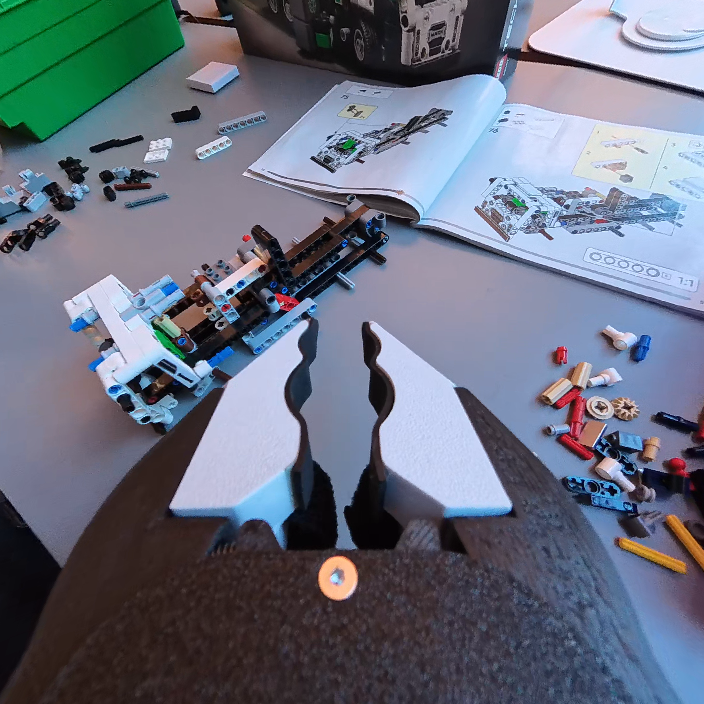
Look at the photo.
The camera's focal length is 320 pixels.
Input: Pixel (668, 264) — depth? Reply in plain English.
Output: The distance between the lens and pixel (668, 264) is 21.4 cm.
Input: Distance of pixel (484, 481) relative to pixel (483, 643)? Reply in plain English.
Output: Pixel (484, 481) lies at a distance from pixel (483, 643) of about 3.0 cm.
Input: what is distance of pixel (425, 150) to the camera
Reply in plain English.
Output: Pixel (425, 150) lies at roughly 26.5 cm from the camera.
Input: What's the distance to pixel (484, 481) from the camera position? Reply in plain English.
Output: The camera is separated from pixel (484, 481) by 6.8 cm.
Input: Depth of pixel (483, 643) from the viewer? Reply in plain English.
Output: The depth at pixel (483, 643) is 4.3 cm.
Input: Report the depth value at pixel (522, 397). Reply in plain English.
Output: The camera is separated from pixel (522, 397) by 18.5 cm.
